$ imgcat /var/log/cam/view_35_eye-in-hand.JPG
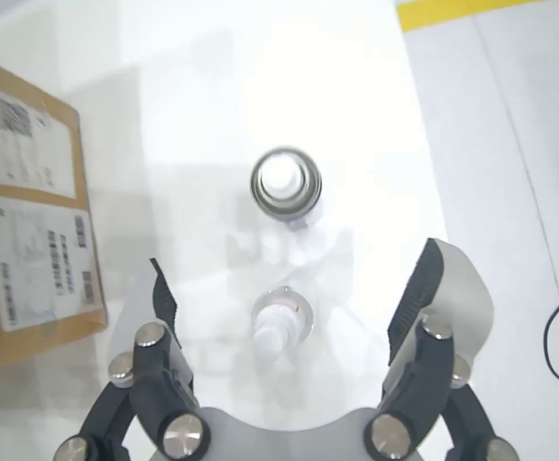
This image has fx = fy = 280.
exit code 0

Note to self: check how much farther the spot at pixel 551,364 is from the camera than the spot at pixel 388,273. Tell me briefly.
Estimated 0.424m.
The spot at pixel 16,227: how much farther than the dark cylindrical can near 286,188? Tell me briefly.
0.067m farther.
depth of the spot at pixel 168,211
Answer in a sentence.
It's 0.283m away.
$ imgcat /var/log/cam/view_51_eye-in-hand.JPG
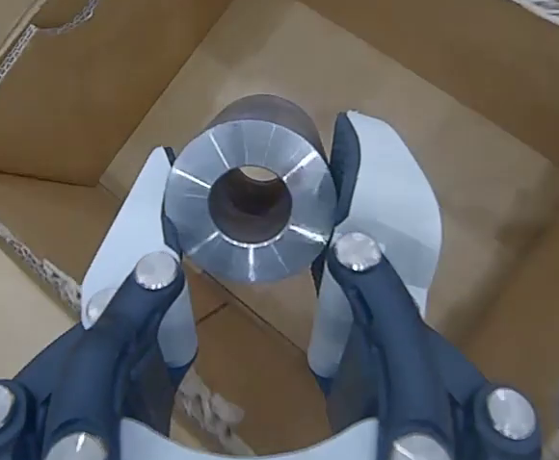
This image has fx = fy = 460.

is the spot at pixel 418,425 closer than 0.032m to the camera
No.
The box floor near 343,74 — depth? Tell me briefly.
Approximately 0.348m.
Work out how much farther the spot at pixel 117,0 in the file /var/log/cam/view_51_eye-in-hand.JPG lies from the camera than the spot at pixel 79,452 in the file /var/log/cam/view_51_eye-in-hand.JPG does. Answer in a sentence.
I'd say 0.195m.
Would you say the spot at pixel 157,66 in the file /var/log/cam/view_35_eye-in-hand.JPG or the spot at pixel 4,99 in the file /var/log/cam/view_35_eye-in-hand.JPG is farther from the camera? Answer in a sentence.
That's the spot at pixel 157,66 in the file /var/log/cam/view_35_eye-in-hand.JPG.
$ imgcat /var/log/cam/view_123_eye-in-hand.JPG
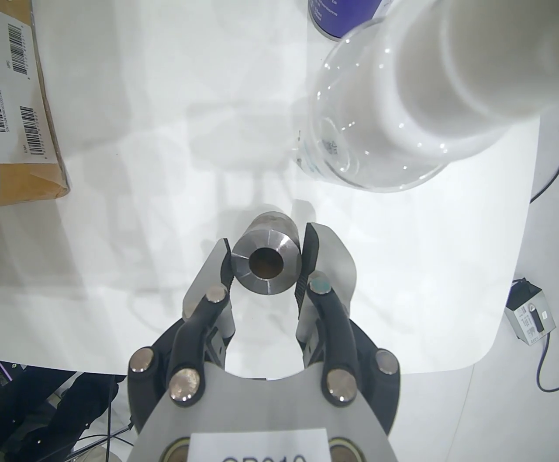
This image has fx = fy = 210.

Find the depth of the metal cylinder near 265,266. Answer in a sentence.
I'd estimate 0.097m.
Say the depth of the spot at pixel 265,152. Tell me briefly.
Maybe 0.142m.
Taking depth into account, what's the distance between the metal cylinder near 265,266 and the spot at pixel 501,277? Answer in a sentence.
That's roughly 0.195m.
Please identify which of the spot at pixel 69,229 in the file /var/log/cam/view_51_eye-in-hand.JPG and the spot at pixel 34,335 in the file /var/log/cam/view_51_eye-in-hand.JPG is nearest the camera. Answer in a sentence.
I'd say the spot at pixel 34,335 in the file /var/log/cam/view_51_eye-in-hand.JPG.
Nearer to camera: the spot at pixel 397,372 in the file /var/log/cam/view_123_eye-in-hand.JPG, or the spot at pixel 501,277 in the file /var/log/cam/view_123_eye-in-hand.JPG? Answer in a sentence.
The spot at pixel 397,372 in the file /var/log/cam/view_123_eye-in-hand.JPG is closer to the camera.
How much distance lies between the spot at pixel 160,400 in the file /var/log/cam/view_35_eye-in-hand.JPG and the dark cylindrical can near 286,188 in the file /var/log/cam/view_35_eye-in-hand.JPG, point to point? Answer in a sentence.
The distance is about 0.116m.
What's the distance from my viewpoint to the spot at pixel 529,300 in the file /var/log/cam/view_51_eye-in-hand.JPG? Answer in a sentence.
The depth is 0.273m.
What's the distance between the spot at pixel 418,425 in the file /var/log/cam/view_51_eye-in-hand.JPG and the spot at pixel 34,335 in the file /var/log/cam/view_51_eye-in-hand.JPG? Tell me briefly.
About 0.191m, straight-line.
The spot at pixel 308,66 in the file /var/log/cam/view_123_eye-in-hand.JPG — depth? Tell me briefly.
About 0.125m from the camera.
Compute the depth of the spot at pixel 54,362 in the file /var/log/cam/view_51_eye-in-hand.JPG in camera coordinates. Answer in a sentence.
I'd say 0.085m.
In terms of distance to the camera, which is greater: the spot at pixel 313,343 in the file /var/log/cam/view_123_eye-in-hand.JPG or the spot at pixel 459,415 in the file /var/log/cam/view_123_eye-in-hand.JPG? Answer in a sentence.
The spot at pixel 459,415 in the file /var/log/cam/view_123_eye-in-hand.JPG lies farther out.
